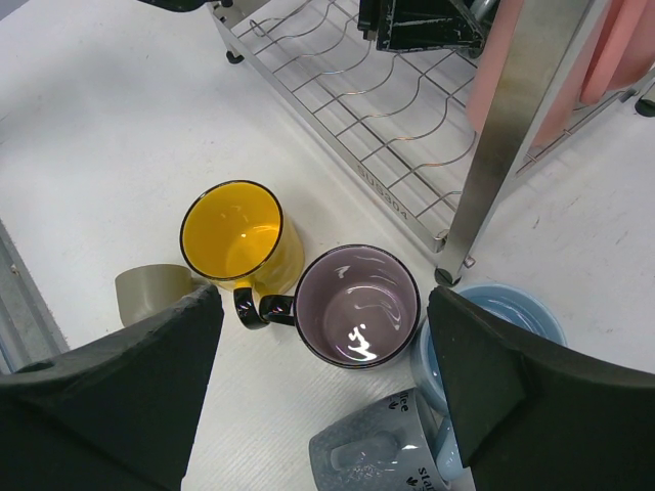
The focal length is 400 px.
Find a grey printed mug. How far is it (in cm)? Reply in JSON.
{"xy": [383, 447], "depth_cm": 26.2}
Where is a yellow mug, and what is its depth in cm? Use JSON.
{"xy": [239, 240], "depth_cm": 40.1}
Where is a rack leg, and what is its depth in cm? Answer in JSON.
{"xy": [554, 30], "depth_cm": 11.7}
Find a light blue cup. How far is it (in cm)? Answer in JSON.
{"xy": [510, 304], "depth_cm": 26.8}
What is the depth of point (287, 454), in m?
0.330
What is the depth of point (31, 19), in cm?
62.3
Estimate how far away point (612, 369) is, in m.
0.075
